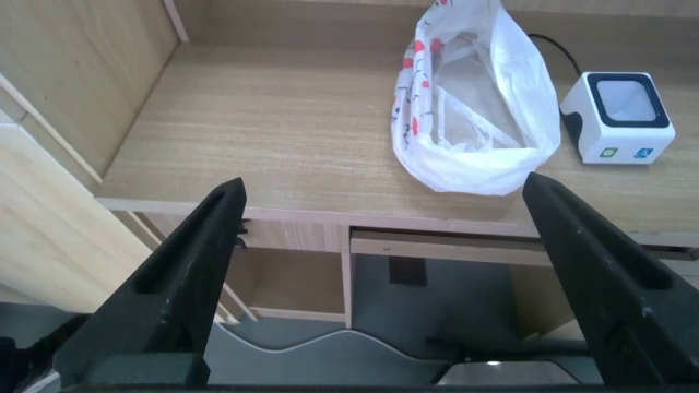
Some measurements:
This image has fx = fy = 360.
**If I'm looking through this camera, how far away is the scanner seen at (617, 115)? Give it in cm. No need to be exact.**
The scanner seen at (617, 115) sits about 44cm away.

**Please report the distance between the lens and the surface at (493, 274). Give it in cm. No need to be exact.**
Approximately 109cm.

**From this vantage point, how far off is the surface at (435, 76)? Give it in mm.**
The depth is 547mm.

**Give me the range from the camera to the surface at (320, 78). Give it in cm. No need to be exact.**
55cm or so.

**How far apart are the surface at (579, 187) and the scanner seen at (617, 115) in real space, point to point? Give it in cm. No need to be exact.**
The distance is about 10cm.

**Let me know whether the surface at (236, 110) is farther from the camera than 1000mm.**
No

